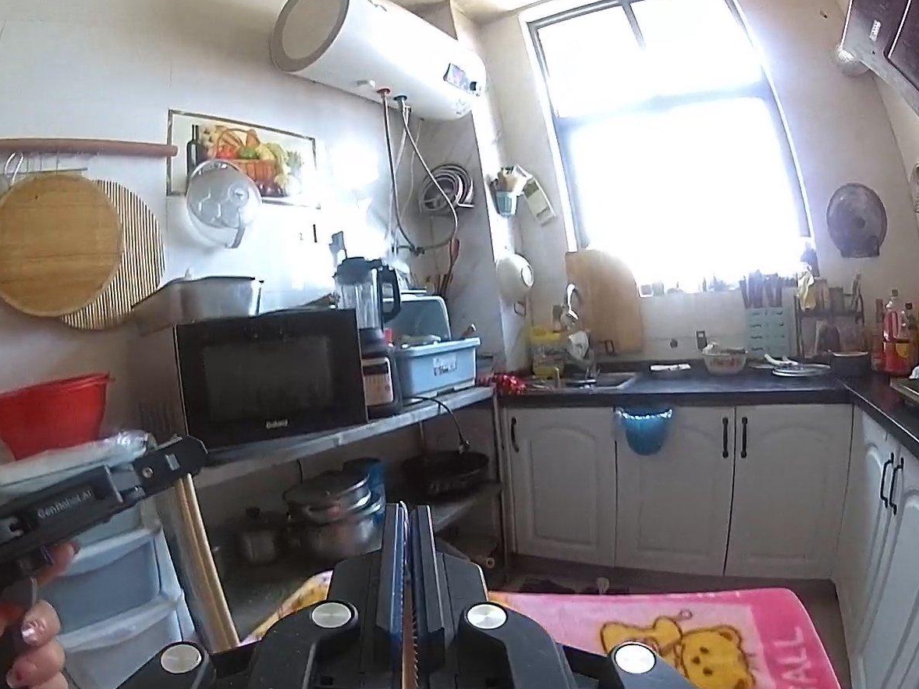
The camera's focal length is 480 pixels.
**Question:** Any idea how far the black microwave at [225, 384] is from the pink blanket at [750, 648]? I need it in centimeters. A rough figure will do. Number only.
**Answer:** 98

**Question:** In terms of depth, which comes first from the camera: the black microwave or the pink blanket at [750, 648]?
**Answer:** pink blanket

**Question:** Can you estimate how wide the black microwave actually is? I need it in centimeters. A rough figure will do. Number only.
**Answer:** 25

